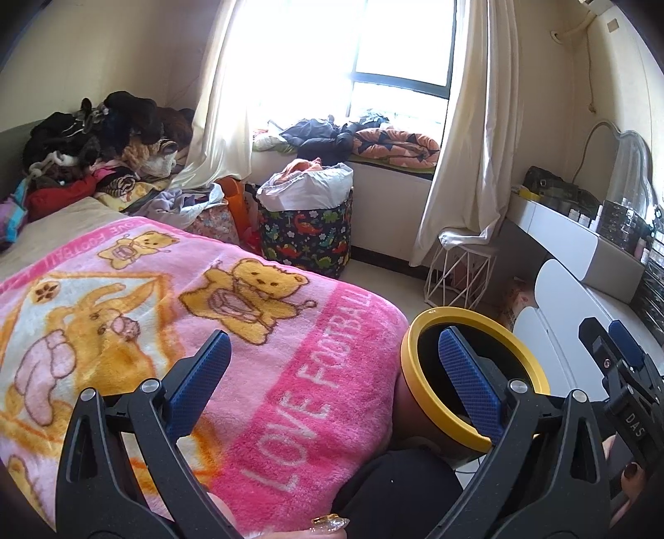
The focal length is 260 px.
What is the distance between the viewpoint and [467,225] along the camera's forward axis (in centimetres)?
125.7

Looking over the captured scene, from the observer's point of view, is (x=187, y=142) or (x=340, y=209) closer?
(x=340, y=209)

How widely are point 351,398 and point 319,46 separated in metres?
2.739

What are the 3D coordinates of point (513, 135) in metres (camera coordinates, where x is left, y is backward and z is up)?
(-0.940, -0.953, 0.664)

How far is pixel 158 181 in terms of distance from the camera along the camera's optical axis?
1.357m

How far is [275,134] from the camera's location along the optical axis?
170.8cm

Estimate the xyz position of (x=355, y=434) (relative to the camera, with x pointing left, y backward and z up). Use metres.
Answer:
(-0.026, -0.238, -0.190)

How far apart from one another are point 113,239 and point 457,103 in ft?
5.057

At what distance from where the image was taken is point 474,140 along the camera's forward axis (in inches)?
41.69

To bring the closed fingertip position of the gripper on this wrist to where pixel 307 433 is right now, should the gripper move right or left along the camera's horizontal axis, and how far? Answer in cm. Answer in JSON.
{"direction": "left", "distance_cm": 2.5}

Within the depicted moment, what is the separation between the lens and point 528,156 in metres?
1.072

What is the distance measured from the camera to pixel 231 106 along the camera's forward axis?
143.3 cm

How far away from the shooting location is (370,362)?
1.104 ft

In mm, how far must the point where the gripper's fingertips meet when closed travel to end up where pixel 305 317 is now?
282

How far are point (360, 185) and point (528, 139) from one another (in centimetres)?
111.3

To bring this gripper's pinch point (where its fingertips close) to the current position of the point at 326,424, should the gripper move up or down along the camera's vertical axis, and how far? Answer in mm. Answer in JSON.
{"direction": "down", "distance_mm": 139}

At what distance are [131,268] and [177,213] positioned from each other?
85.4 centimetres

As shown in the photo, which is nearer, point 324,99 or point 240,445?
point 240,445

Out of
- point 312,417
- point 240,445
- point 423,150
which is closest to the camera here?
point 240,445

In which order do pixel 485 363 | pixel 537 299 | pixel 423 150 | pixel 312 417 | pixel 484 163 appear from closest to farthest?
1. pixel 485 363
2. pixel 312 417
3. pixel 537 299
4. pixel 484 163
5. pixel 423 150

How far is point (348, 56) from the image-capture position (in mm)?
1780

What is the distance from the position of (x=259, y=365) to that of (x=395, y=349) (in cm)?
21.4

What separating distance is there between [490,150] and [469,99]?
30.3 centimetres

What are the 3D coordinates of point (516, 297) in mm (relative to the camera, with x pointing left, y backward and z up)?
(-910, -1018, -165)

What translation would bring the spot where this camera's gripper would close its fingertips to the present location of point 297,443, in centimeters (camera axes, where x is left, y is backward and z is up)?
(3.4, -7.7, -14.4)

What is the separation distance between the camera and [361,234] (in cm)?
164.3

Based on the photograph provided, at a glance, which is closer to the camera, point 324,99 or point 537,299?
point 537,299
